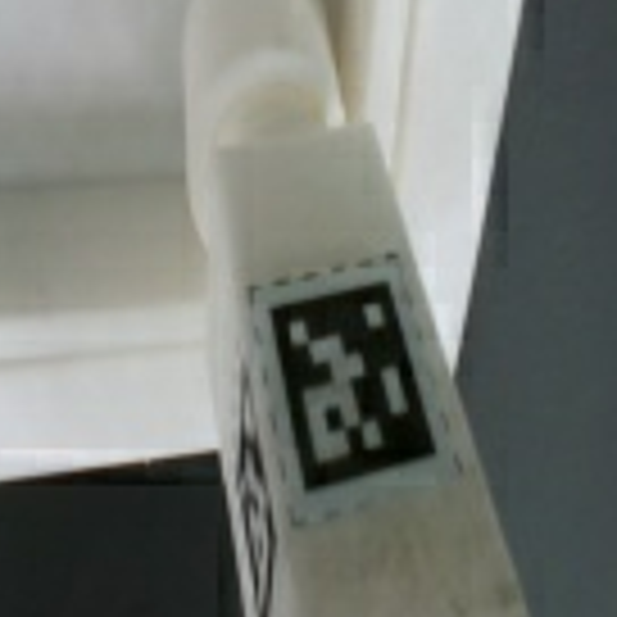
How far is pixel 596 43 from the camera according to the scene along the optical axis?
181 millimetres

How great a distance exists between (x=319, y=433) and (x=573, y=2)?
109 mm

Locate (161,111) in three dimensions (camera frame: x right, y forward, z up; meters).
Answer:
(-0.034, 0.166, 0.026)

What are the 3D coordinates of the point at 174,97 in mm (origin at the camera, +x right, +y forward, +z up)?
(-31, 165, 27)

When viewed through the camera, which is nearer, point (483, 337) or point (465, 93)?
point (465, 93)

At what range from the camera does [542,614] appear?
0.284m

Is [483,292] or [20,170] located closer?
[20,170]

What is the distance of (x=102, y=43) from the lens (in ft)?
0.515

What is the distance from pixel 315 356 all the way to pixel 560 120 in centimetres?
10.8

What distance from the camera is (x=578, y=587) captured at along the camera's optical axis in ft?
0.921

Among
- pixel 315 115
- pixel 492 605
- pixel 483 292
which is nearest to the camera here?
pixel 492 605

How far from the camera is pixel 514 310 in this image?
21.4cm

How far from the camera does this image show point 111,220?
0.165m

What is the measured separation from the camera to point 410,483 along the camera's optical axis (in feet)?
0.330

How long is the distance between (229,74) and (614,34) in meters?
0.103

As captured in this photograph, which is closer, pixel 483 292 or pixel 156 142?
pixel 156 142

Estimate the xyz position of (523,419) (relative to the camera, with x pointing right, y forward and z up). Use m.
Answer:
(0.070, 0.234, -0.020)

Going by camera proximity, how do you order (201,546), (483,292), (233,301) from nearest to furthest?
(233,301), (483,292), (201,546)

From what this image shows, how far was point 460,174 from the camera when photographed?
152mm

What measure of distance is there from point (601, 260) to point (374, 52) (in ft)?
0.349

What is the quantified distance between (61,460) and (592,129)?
143 mm

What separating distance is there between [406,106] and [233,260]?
0.046 metres

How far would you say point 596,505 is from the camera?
0.261 m
